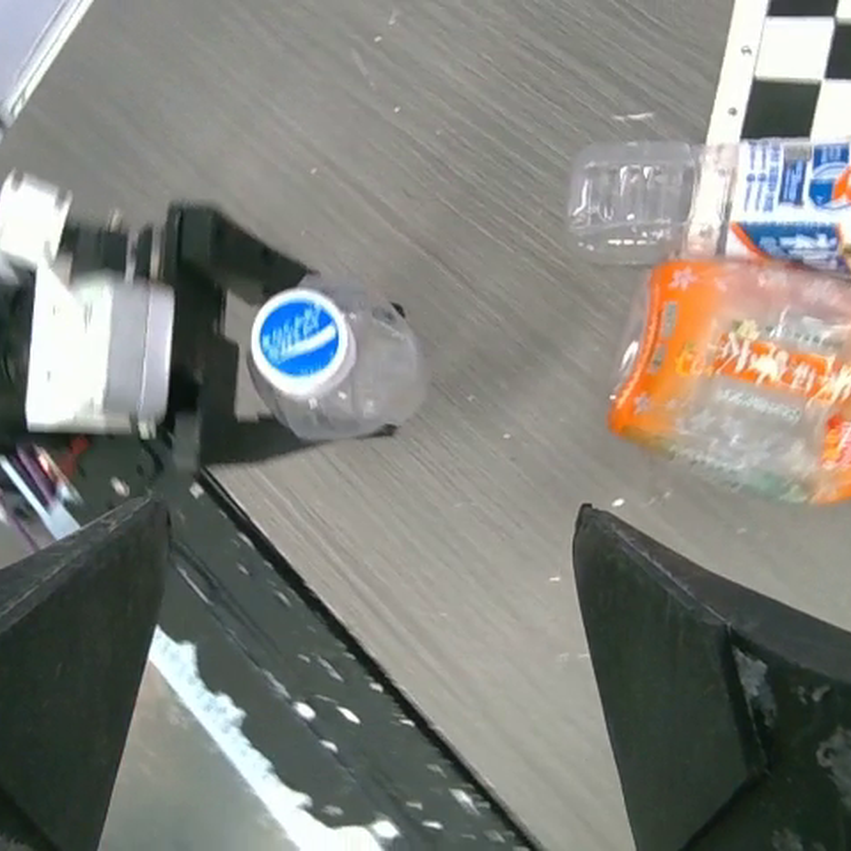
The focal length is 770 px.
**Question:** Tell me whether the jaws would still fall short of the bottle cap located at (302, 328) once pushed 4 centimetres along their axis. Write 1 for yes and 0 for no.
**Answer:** 1

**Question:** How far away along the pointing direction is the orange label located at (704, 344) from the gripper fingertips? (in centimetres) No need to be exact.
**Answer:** 21 centimetres

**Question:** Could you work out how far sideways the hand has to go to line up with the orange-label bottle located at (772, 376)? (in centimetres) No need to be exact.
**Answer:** right by 21 centimetres

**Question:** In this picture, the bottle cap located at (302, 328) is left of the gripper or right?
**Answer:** left

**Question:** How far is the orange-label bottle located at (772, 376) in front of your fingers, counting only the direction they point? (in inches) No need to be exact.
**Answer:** 8 inches

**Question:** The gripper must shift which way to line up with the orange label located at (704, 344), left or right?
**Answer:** right

